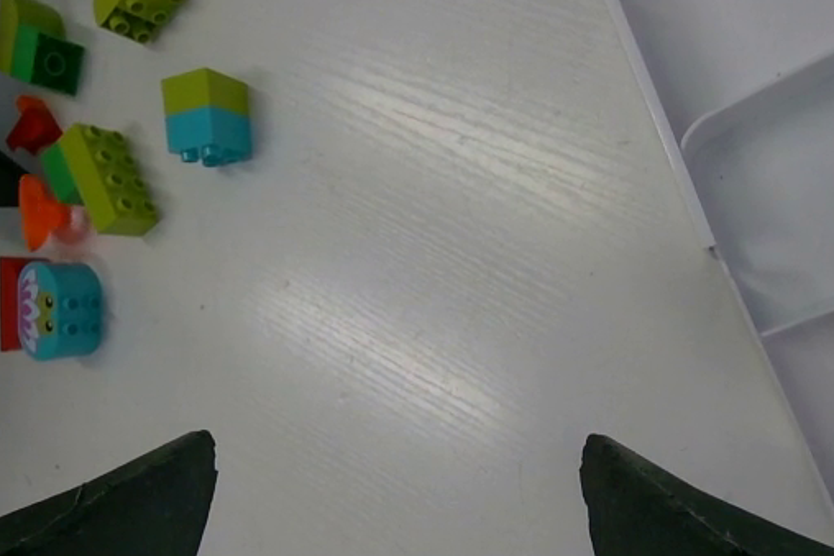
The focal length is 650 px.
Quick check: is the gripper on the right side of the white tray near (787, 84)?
No.
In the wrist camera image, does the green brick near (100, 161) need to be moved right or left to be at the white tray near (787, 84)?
right
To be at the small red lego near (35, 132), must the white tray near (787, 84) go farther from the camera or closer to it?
farther
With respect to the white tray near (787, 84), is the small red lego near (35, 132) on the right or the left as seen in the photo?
left
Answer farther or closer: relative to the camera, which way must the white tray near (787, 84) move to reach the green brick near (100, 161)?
farther
